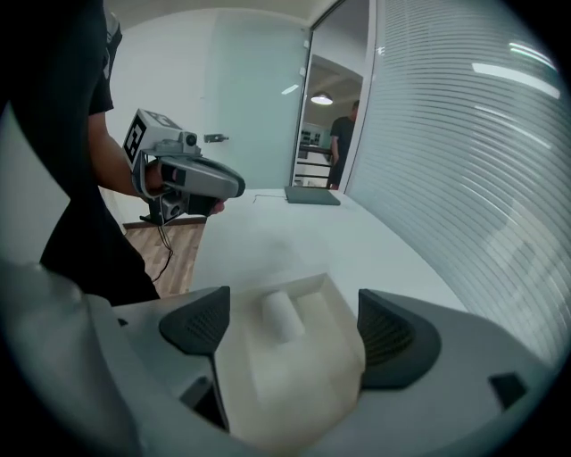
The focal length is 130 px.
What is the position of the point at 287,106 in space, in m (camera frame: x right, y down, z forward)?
(-0.004, -1.186, 1.075)

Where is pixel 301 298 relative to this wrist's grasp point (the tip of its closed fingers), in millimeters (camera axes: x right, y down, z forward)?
(29, 67, 100)

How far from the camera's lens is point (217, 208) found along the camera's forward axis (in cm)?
18.6

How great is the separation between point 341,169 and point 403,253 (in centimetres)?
163.4

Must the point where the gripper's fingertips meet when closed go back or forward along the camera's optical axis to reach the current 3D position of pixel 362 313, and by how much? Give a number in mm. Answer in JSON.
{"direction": "back", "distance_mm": 29}

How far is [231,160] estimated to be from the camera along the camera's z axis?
1.257 m

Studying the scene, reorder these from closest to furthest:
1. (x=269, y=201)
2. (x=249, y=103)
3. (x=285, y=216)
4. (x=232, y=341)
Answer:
1. (x=232, y=341)
2. (x=285, y=216)
3. (x=269, y=201)
4. (x=249, y=103)

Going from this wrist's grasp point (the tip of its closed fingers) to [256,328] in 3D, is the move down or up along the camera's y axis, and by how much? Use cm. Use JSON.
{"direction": "down", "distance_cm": 9.3}

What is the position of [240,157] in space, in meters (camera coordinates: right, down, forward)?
(-0.494, -0.713, 1.266)

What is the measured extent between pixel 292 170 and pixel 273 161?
0.245m

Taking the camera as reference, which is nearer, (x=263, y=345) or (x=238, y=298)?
(x=263, y=345)

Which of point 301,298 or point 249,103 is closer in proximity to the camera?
point 301,298

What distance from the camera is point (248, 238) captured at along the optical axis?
31.7 centimetres

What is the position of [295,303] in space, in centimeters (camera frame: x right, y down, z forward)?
(1.2, 12.4, 20.0)

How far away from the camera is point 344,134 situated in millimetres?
1444

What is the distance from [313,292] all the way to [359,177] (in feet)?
1.892

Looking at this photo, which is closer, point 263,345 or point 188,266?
point 263,345

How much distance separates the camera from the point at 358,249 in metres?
0.325

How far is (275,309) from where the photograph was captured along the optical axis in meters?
0.158

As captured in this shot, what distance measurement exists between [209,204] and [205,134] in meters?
1.412

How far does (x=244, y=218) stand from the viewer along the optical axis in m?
0.388

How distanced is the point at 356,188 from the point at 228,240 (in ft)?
1.966

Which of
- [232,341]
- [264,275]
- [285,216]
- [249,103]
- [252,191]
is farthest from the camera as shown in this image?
[249,103]

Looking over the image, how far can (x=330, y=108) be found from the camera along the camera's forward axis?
217.8cm

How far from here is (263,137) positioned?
3.948 ft

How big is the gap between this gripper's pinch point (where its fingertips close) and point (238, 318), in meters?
0.126

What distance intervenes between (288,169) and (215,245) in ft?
4.500
